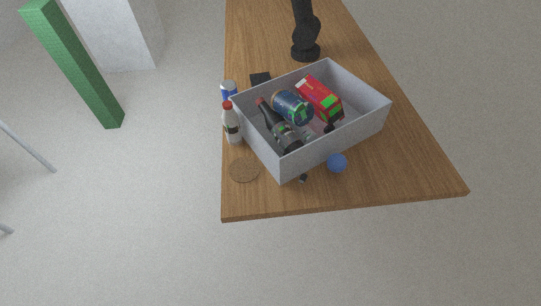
What distance separates the jar at column 293, row 107 from the camera? around 0.719 m
Give the 3D distance separating point column 18, row 300 and the jar at column 293, row 107. around 1.452 m
distance from camera to the box at column 321, row 99? around 0.827 m
Looking at this photo, what's the depth of the bottle at column 279, row 128? around 0.769 m
Which is the more distant of point column 18, row 300 and point column 406, row 67? point column 406, row 67
What distance separates point column 214, row 132 from the camera? around 1.756 m
